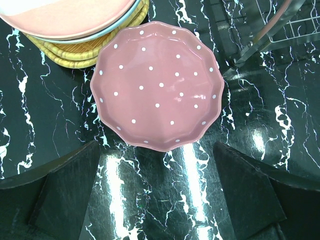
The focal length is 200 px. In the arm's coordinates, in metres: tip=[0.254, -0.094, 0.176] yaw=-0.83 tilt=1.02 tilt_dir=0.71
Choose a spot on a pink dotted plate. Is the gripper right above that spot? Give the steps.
Pink dotted plate: pixel (157, 85)
Where the gripper would land: (153, 149)
Error right in the picture ≈ 0.004 m
Error up in the picture ≈ 0.096 m
Picture right, in the arm's axes = (cos(yaw), sin(yaw)) = (cos(-0.83), sin(-0.83)) = (0.675, -0.738)
Picture up, in the arm's axes = (-sin(yaw), cos(yaw)) = (0.738, 0.675)
Move = error right × picture right + error up × picture up = 0.004 × (0.675, -0.738) + 0.096 × (0.738, 0.675) = (0.074, 0.062) m
Target = tip + move = (0.254, -0.094) + (0.074, 0.062) = (0.328, -0.032) m
Distance to move = √(0.074² + 0.062²) = 0.097 m
Lined up (within 0.02 m)? 0.097 ≥ 0.02, so no
